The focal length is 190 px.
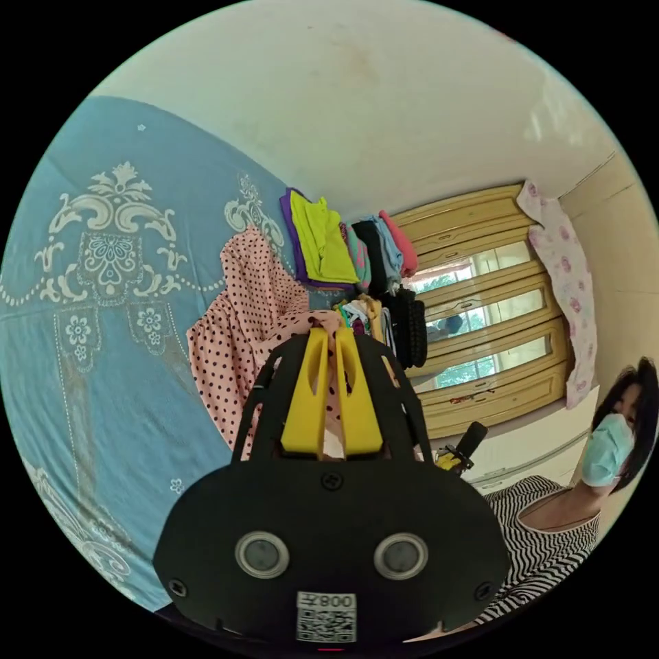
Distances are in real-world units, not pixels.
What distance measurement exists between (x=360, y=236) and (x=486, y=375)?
159.0 cm

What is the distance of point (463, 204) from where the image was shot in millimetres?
1182

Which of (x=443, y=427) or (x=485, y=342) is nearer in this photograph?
(x=485, y=342)

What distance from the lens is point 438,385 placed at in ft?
5.18

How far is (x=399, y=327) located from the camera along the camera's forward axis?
1110mm

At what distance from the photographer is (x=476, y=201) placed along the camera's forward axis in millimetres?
1129

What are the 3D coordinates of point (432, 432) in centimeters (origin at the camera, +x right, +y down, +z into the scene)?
(103.0, 98.8, 166.5)

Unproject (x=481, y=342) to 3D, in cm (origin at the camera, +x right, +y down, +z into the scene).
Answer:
(128.6, 6.1, 136.4)

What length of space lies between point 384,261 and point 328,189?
547mm

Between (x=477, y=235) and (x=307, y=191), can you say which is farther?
(x=477, y=235)

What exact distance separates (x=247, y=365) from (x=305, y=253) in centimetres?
50.0

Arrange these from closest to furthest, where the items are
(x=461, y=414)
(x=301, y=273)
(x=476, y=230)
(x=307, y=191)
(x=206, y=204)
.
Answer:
(x=206, y=204)
(x=301, y=273)
(x=307, y=191)
(x=476, y=230)
(x=461, y=414)

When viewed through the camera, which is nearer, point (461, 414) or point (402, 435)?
point (402, 435)

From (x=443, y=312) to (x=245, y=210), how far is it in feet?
5.08

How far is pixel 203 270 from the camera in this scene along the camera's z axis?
34.3 centimetres

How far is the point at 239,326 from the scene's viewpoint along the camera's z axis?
38.6 cm

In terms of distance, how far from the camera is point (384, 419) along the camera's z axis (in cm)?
6.9

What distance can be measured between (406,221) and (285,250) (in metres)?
1.27

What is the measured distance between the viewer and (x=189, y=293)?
1.001ft

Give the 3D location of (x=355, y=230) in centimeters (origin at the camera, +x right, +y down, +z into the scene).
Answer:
(14.5, -65.3, 109.0)

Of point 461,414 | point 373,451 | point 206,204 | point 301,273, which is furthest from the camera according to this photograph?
point 461,414

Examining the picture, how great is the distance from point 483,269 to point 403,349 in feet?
3.47

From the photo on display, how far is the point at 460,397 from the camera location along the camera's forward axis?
148.4cm
